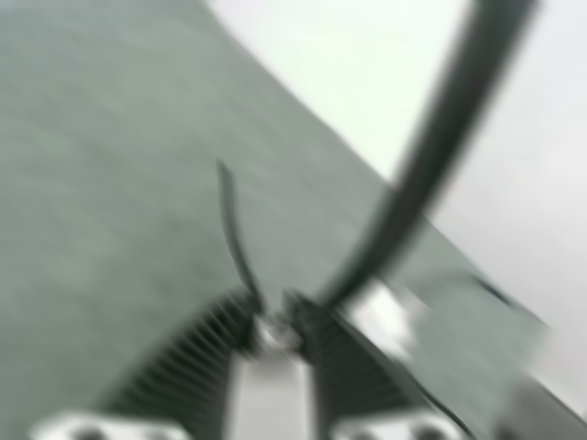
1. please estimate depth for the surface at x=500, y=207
About 569 mm.
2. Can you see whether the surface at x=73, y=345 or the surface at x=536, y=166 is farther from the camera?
The surface at x=536, y=166.
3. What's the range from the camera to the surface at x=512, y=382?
About 415 mm.
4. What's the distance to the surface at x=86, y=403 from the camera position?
About 241 mm.
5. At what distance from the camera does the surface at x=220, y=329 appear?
About 106 mm.
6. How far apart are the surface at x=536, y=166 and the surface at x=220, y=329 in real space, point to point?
About 537 mm.
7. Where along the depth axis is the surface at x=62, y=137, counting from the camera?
About 329 mm.
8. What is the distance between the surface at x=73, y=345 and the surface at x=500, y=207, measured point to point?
About 527 mm.
